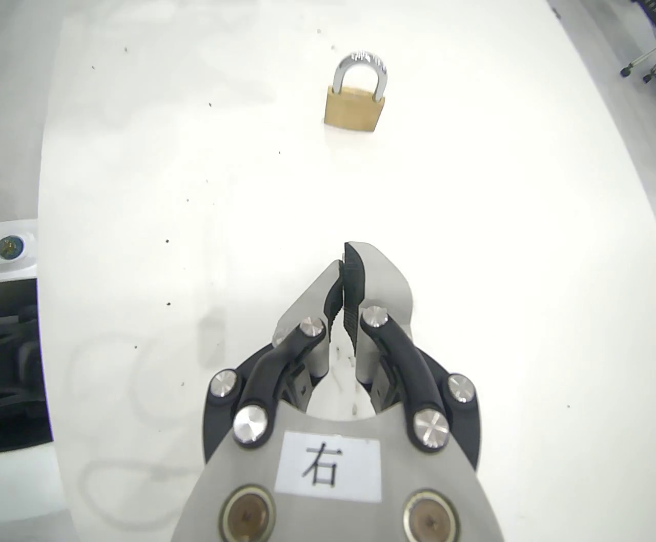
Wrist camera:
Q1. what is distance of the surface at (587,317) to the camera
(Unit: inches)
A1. Maybe 8.0 inches.

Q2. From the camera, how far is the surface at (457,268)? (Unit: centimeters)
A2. 19.7 centimeters or so.

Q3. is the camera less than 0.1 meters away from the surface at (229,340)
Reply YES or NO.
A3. NO

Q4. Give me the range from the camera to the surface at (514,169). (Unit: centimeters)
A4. Approximately 22.7 centimeters.

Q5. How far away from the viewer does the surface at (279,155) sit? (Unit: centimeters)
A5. The camera is 20.2 centimeters from the surface at (279,155).

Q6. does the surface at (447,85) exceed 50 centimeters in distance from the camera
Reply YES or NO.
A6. NO

